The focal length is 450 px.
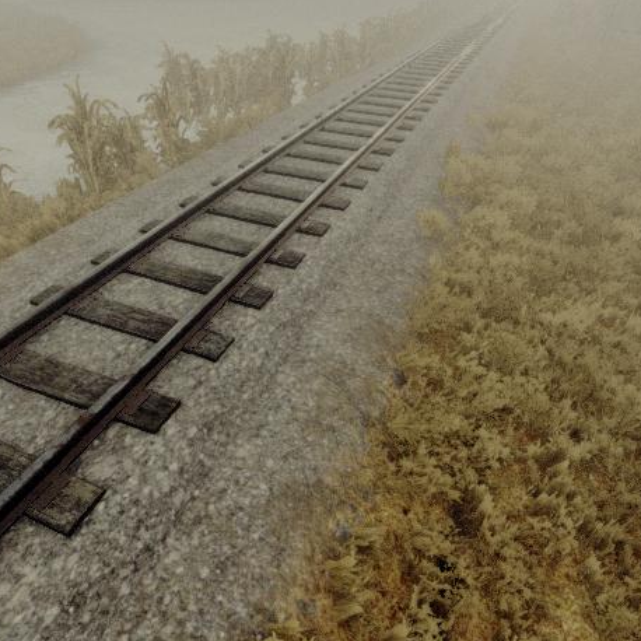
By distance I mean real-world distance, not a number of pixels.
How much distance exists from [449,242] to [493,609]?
544cm

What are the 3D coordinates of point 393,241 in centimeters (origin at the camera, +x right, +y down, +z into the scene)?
(112, -119, 705)

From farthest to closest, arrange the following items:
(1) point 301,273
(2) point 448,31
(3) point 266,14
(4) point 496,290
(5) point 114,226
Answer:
1. (3) point 266,14
2. (2) point 448,31
3. (5) point 114,226
4. (4) point 496,290
5. (1) point 301,273

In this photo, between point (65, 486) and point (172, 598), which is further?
point (65, 486)

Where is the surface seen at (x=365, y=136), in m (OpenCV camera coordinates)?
(1.02, -4.18, 10.66)

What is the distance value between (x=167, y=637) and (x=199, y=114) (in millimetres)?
14783

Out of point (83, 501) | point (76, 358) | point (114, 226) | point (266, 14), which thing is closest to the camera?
point (83, 501)

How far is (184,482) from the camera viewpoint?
3.50m

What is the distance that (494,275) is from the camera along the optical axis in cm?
684

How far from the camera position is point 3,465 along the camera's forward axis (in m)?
3.37

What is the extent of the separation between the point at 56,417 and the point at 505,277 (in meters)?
5.96

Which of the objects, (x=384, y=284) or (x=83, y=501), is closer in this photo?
(x=83, y=501)

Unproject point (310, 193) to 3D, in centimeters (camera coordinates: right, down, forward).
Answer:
(-19, -214, 786)

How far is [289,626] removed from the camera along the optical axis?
8.94 ft

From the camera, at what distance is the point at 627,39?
91.3 ft

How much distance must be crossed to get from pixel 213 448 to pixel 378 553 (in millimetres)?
1613

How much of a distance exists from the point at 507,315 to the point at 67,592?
5.74 metres

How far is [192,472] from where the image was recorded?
3.58 metres

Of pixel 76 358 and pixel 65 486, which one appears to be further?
pixel 76 358
